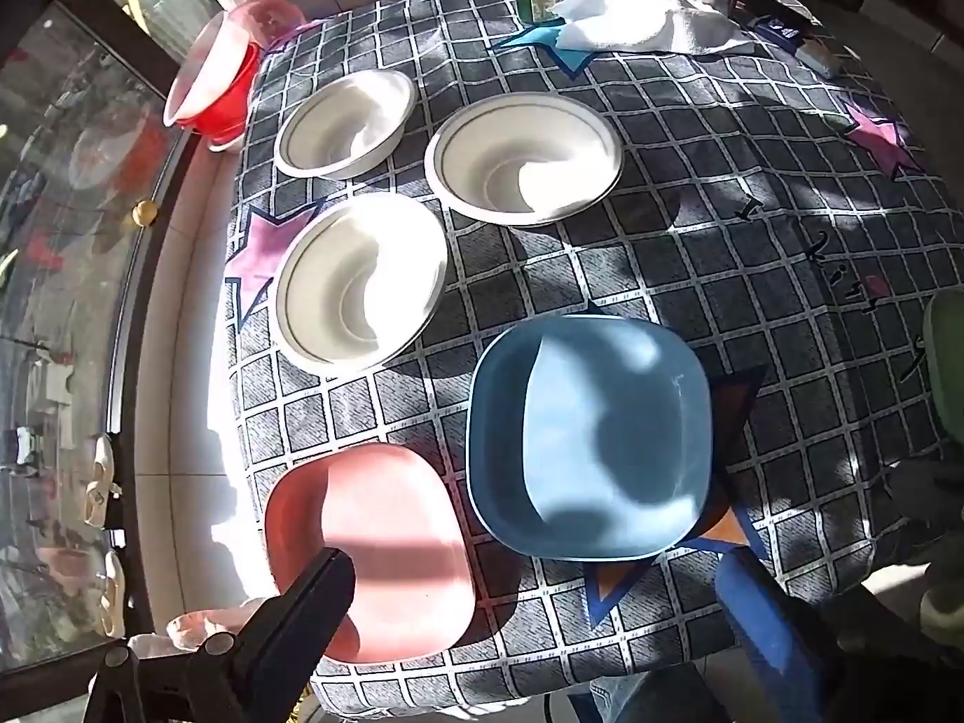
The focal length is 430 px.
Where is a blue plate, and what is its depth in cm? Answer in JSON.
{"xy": [590, 438], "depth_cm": 23.6}
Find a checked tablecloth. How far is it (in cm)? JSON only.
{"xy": [720, 182], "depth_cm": 24.3}
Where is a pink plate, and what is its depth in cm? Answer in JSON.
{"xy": [377, 553], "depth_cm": 24.6}
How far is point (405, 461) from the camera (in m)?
0.240
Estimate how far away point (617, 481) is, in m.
0.233
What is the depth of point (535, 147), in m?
0.251
